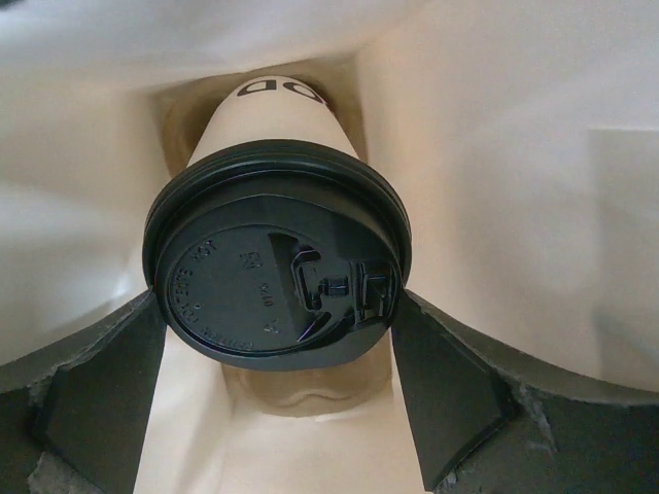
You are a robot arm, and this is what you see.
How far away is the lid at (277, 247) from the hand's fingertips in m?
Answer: Straight-line range from the fingertips to the lid at (277, 247): 0.03 m.
